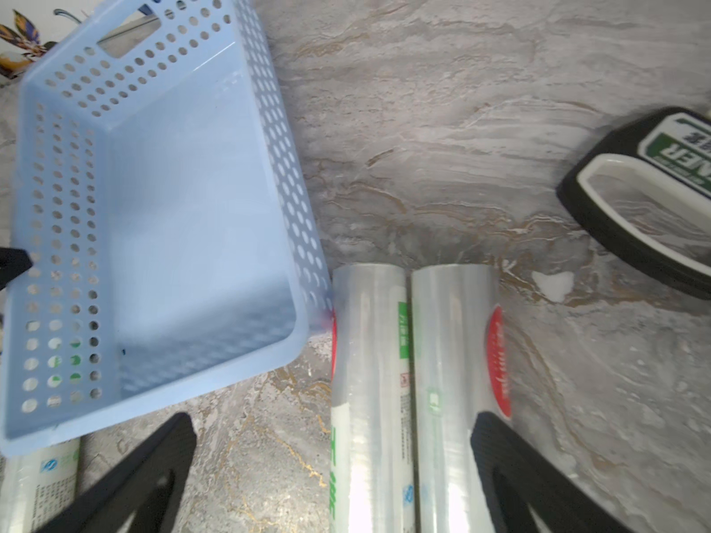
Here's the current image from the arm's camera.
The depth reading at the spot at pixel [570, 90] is 0.209m.
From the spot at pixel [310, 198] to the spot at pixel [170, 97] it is 0.237m.
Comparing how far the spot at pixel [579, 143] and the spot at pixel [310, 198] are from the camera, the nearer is the spot at pixel [579, 143].
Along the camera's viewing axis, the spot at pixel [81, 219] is 0.299m out.
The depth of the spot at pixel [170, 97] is 0.336m.
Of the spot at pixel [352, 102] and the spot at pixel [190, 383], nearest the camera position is the spot at pixel [190, 383].
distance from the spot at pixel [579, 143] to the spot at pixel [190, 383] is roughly 0.278m
